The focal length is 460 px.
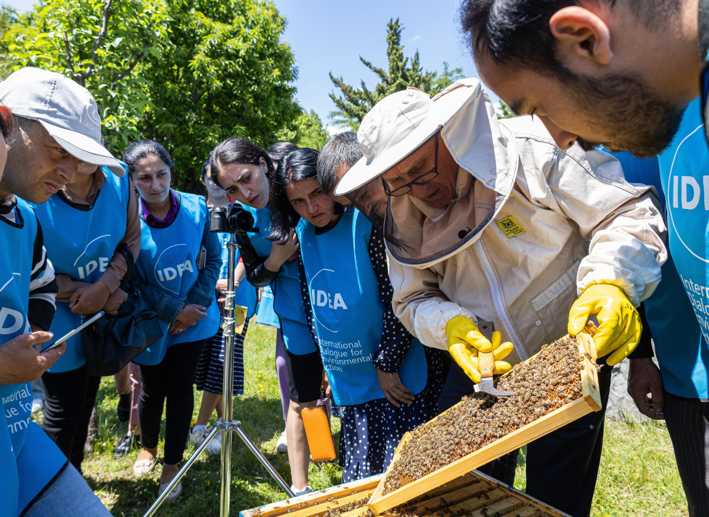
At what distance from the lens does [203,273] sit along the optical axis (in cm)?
401

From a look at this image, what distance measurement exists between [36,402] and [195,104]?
49.7 feet

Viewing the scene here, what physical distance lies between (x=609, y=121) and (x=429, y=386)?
2.05 metres

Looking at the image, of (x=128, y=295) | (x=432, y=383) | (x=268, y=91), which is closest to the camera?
(x=432, y=383)

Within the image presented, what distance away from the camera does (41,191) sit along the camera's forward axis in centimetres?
212

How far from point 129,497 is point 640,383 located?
3715 mm

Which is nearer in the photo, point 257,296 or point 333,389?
point 333,389

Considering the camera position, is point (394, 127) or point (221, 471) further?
point (221, 471)

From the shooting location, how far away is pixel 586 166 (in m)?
1.85

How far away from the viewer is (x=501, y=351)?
191cm

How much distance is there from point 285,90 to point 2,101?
19284mm

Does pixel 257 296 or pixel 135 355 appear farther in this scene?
pixel 257 296

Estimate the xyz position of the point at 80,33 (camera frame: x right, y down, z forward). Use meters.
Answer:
(-2.97, -2.44, 5.02)

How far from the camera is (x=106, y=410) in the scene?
5328 mm

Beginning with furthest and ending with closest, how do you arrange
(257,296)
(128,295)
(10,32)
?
(10,32) → (257,296) → (128,295)

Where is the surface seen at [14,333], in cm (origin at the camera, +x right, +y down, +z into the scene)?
(-142, 31, 193)

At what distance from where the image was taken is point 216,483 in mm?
3922

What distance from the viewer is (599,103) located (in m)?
1.14

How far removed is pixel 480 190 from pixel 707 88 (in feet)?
3.82

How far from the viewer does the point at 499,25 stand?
1211mm

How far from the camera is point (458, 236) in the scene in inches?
80.4

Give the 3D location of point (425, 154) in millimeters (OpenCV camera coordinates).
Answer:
(307, -448, 1998)

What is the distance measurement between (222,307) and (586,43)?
4.25 m
